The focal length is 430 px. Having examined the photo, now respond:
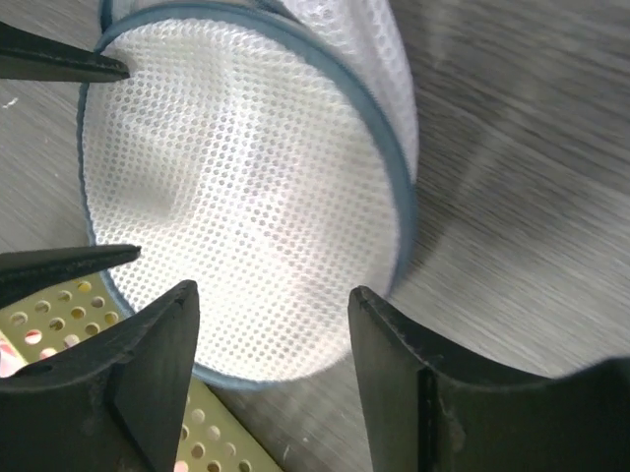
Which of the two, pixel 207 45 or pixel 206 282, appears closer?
pixel 207 45

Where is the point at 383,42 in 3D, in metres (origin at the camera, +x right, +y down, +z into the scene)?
(0.021, -0.061, 0.138)

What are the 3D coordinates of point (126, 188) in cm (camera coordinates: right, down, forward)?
(-8.8, -2.2, 19.3)

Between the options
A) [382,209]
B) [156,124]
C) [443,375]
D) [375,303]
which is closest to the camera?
[443,375]

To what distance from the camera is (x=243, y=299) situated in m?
0.187

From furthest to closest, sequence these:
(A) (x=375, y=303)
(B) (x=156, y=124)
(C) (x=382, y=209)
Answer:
1. (B) (x=156, y=124)
2. (C) (x=382, y=209)
3. (A) (x=375, y=303)

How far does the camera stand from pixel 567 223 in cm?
15.4

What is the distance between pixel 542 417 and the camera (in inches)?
1.85

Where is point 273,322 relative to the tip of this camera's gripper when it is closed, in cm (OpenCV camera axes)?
(-0.3, 1.7, 3.4)

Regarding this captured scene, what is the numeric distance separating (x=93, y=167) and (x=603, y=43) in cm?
20.2

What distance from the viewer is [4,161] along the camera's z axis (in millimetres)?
321

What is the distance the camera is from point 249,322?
0.187m

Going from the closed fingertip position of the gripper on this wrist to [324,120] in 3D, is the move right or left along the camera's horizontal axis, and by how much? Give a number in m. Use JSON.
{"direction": "right", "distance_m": 0.018}

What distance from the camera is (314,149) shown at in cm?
14.9

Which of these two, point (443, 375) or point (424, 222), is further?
point (424, 222)

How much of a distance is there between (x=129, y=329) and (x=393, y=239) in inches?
3.49

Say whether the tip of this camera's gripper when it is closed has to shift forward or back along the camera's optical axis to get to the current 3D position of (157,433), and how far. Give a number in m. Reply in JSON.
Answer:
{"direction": "back", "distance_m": 0.054}

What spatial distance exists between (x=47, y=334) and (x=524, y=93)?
276mm

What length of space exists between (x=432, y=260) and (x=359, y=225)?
4.7 cm

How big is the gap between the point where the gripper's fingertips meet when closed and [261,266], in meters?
0.032

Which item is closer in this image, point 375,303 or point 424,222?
point 375,303

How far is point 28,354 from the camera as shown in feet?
0.762

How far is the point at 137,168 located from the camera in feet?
0.613

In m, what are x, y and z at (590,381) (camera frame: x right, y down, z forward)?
(0.025, 0.013, 0.041)

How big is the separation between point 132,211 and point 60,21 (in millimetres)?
133

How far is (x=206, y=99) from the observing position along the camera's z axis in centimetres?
16.2

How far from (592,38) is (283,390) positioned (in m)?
0.224
